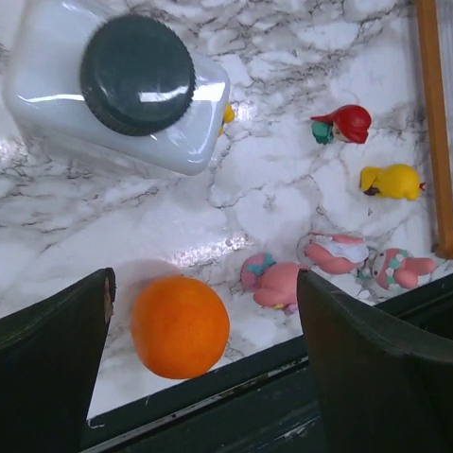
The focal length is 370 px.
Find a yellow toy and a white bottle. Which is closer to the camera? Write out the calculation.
Yellow toy: pixel (394, 182), depth ≈ 35.6 cm
White bottle: pixel (113, 92), depth ≈ 11.1 cm
Comparison: 11.1 < 35.6
Answer: white bottle
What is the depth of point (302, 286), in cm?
13.6
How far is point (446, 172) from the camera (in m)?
0.415
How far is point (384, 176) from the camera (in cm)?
36.5
